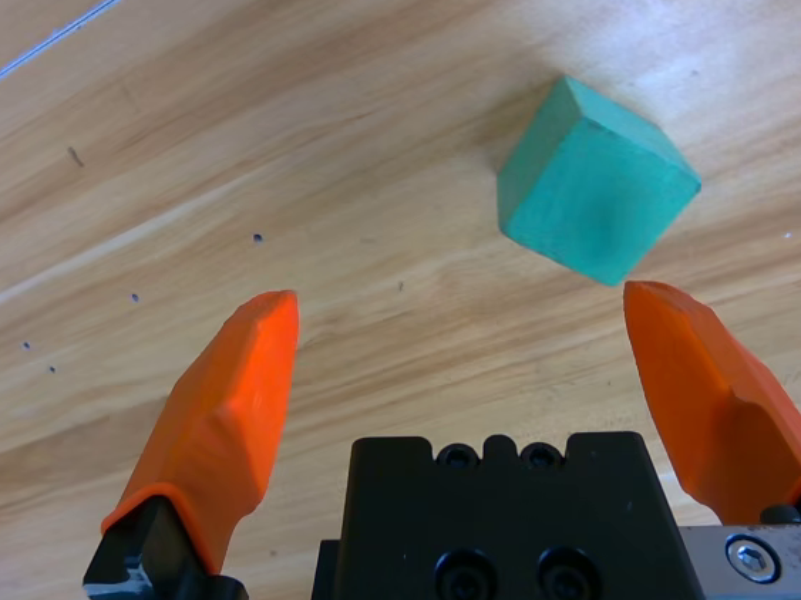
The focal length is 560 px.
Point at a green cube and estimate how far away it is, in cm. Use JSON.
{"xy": [595, 182], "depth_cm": 14.9}
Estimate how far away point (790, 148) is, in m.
0.181
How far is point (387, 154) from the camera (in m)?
0.193
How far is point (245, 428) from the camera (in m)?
0.099
